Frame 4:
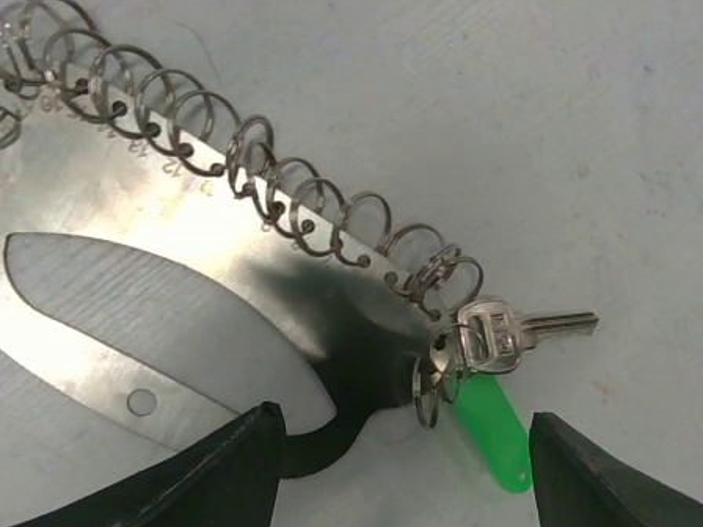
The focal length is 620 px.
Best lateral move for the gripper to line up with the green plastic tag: right.
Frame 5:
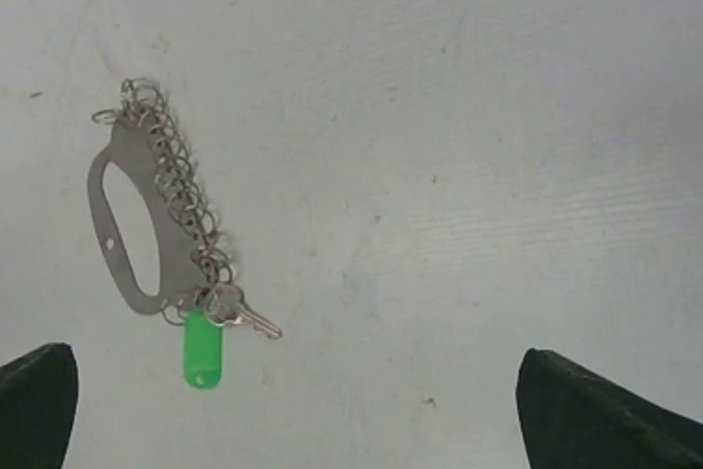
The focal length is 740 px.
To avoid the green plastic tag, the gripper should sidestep right.
